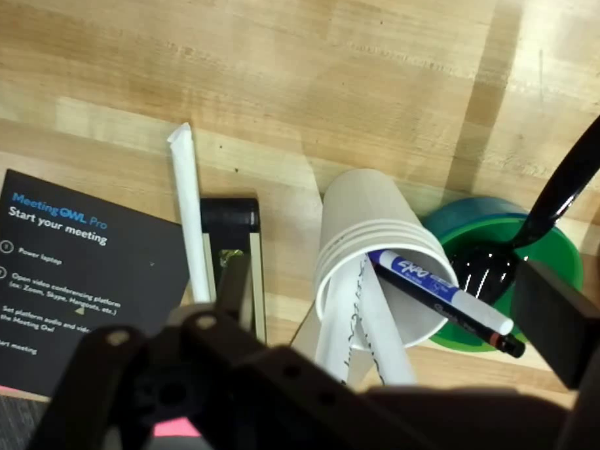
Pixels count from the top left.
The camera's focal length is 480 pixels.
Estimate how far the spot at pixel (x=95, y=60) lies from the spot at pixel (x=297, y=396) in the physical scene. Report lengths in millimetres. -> 287 millimetres
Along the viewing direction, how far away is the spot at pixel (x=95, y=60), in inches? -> 11.9 inches
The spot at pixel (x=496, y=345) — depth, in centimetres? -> 23.4 centimetres
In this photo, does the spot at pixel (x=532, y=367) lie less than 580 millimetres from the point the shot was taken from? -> yes
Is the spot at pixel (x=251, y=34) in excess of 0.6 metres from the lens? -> no
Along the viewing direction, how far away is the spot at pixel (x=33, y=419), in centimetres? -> 204.0 centimetres
